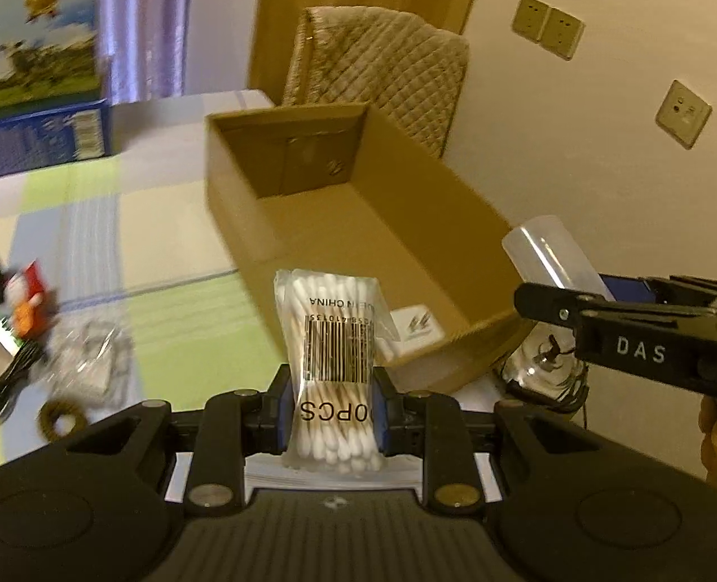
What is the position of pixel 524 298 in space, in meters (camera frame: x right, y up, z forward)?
(0.086, -0.005, 0.206)

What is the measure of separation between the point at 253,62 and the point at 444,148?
21.24 inches

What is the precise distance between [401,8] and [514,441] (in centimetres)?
92.2

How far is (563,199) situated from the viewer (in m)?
0.780

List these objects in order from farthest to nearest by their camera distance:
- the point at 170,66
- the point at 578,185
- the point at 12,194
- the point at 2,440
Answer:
the point at 170,66 > the point at 578,185 > the point at 12,194 > the point at 2,440

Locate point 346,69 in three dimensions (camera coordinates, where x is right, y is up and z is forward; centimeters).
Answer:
(-2.0, 43.6, 74.8)

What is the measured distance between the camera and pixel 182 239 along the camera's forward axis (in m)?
0.455

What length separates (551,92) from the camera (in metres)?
0.723

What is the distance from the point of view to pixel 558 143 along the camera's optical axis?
0.751 metres

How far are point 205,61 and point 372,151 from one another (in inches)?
32.54

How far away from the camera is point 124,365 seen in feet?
1.103

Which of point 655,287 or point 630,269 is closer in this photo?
point 655,287

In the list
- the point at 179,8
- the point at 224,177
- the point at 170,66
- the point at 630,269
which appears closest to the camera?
the point at 224,177

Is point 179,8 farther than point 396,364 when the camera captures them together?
Yes

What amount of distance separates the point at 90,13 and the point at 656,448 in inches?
47.56

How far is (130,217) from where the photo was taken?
0.455 metres

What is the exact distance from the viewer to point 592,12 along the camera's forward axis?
1.889 feet

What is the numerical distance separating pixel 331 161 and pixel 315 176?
30 millimetres

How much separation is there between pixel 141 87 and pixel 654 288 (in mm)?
1641

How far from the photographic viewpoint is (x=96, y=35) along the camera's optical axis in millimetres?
385

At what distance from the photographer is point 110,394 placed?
311mm

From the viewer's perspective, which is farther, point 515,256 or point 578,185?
point 578,185

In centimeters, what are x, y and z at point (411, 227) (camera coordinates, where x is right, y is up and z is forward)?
(6.5, 7.7, 50.9)
